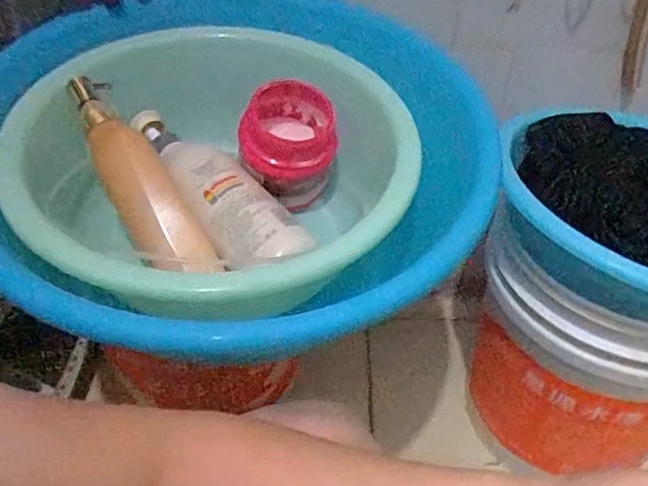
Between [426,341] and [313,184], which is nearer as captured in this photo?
[313,184]

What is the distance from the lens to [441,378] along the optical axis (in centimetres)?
106.7

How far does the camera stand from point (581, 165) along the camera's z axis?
0.675 metres

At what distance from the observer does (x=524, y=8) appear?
0.748 meters

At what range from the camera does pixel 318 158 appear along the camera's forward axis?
57.5cm

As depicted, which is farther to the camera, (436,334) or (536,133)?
(436,334)

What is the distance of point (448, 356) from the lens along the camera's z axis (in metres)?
1.055

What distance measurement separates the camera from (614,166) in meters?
0.671

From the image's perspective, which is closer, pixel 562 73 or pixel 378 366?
pixel 562 73

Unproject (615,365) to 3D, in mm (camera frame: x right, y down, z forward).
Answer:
(297, 125, 615)

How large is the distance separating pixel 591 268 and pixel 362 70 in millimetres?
309

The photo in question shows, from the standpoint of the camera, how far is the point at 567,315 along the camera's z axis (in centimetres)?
60.4

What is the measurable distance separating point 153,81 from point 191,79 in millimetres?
40

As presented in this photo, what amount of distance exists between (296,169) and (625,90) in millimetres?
509

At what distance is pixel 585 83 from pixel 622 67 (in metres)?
0.047

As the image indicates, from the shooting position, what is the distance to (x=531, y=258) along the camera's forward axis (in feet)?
1.844

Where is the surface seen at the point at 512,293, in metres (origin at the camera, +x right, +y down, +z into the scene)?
(0.202, 0.054, 0.645)

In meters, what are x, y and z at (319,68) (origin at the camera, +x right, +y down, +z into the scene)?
(-0.005, -0.185, 0.640)

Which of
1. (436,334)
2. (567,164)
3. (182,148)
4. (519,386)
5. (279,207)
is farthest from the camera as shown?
(436,334)

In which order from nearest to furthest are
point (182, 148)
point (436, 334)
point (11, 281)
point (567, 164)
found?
point (11, 281) → point (182, 148) → point (567, 164) → point (436, 334)

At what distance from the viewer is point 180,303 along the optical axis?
0.415m

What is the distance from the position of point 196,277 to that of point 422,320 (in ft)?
2.267

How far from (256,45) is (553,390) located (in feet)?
1.664
